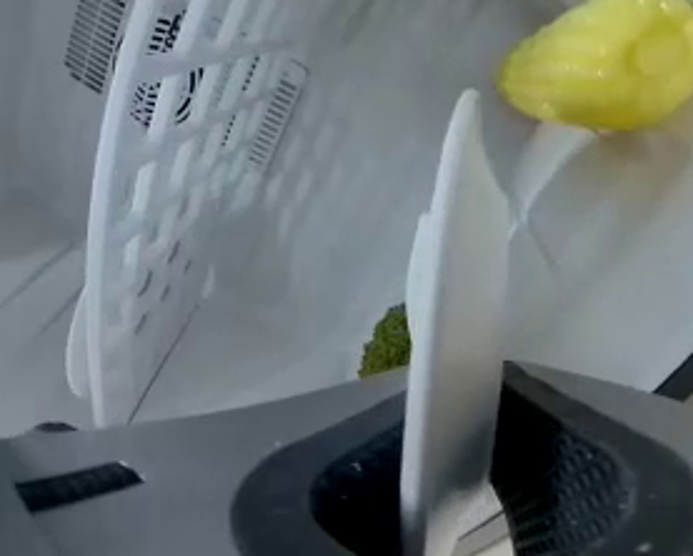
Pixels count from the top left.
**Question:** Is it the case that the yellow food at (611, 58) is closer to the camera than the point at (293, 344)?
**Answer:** yes

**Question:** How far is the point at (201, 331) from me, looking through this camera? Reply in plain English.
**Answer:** About 34.3 cm.

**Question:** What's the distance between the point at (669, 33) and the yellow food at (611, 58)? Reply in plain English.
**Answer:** 2.0 cm or so.

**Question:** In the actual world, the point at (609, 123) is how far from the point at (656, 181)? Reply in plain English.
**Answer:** About 2.6 cm, straight-line.

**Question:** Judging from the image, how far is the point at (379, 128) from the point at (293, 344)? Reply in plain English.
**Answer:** That's roughly 21.7 cm.

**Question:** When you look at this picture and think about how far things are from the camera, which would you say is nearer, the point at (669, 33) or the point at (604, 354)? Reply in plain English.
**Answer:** The point at (669, 33) is nearer the lens.

